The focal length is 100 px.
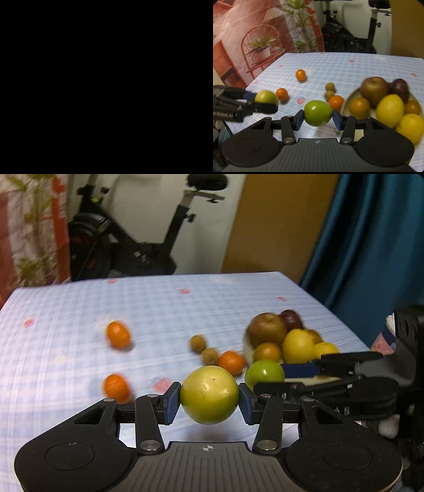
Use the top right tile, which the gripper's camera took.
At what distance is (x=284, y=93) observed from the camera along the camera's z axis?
0.891ft

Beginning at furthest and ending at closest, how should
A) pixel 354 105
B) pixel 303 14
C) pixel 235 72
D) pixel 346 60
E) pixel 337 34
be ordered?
pixel 337 34 > pixel 303 14 > pixel 235 72 > pixel 346 60 > pixel 354 105

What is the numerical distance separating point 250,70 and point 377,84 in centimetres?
100.0

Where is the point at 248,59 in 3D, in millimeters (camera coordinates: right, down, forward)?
(-652, -248, 731)

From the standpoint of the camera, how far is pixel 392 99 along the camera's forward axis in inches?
5.24

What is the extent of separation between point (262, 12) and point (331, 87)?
938mm

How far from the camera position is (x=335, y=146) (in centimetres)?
5.0

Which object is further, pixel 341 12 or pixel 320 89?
pixel 341 12

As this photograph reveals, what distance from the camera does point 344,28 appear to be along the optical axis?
940 millimetres

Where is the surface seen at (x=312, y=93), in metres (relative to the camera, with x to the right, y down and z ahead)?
(-0.015, 0.020, 0.284)

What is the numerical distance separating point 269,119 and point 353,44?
1.098 m

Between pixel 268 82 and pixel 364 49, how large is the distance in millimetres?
954

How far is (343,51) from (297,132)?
115.7 cm

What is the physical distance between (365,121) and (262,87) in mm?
418

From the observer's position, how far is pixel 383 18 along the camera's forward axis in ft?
2.326

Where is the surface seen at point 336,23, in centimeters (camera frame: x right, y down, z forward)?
(22.3, -72.9, 97.1)

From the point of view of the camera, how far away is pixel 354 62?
1.176 feet

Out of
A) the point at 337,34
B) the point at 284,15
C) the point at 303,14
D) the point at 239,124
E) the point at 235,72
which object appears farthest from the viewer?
the point at 337,34

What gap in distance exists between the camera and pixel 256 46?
73.4cm

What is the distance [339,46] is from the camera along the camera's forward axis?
114.8 cm

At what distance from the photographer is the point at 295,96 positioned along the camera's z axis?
0.292m

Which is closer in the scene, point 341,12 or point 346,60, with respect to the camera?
point 346,60

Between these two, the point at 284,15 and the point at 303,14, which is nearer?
the point at 284,15
